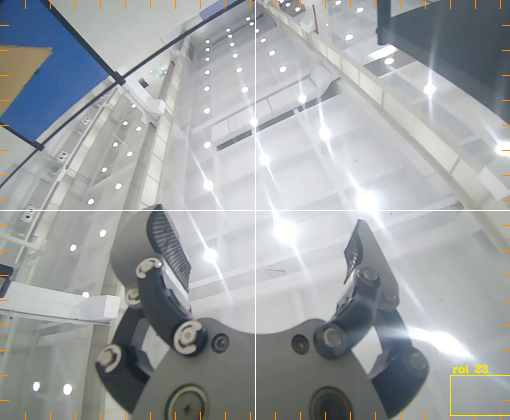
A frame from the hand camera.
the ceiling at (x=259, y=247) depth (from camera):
4.07 metres
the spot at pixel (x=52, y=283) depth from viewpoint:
4.25 metres
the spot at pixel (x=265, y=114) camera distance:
5.26 metres
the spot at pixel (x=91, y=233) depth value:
5.07 metres
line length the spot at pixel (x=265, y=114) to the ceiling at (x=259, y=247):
3.68 metres
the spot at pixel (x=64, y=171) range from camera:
5.11 metres
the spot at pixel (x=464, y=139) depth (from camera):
2.78 metres
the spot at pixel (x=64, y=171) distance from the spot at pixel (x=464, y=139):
9.20 metres
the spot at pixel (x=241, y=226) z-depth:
4.38 metres
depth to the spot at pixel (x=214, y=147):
5.64 metres
